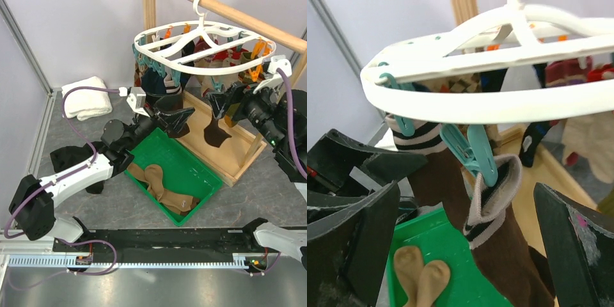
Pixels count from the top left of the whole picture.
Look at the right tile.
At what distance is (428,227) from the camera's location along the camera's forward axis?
662 mm

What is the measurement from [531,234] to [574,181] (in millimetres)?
174

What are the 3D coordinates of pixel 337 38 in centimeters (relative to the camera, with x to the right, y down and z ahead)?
(-41.4, -38.6, 85.0)

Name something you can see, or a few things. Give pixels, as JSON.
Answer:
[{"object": "clipped brown sock", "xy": [516, 256]}]

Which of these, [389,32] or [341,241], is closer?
[341,241]

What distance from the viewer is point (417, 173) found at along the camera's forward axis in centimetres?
31.2

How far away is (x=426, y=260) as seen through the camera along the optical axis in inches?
24.33

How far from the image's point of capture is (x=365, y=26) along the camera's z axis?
78.7 cm

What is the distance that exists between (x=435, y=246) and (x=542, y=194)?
21.98 inches

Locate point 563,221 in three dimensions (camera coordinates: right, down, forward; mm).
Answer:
(43, 28, 103)

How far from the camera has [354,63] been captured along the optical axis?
0.920m

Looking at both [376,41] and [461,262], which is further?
[376,41]

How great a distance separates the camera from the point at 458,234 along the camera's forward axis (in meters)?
0.644

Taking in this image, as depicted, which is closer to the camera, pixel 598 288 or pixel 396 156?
pixel 598 288

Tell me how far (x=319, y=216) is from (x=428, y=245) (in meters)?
0.461

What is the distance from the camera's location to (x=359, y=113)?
100.8 centimetres

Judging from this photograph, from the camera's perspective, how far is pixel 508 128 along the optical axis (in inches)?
30.97

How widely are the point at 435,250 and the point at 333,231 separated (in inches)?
23.24
